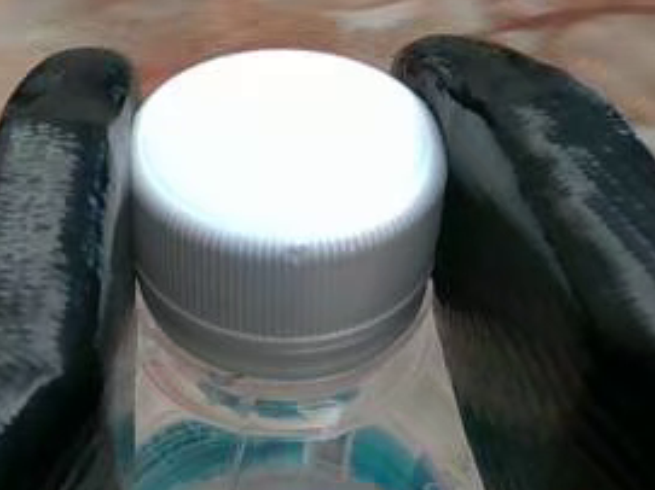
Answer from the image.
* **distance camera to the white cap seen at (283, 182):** 3.1 in.
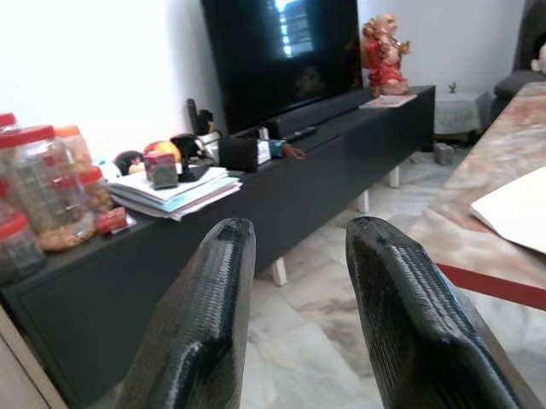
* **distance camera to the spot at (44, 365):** 26.6 in.
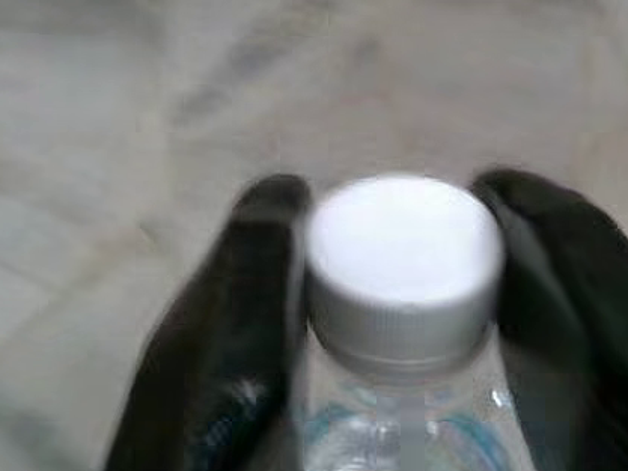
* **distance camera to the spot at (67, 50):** 38.6 in.
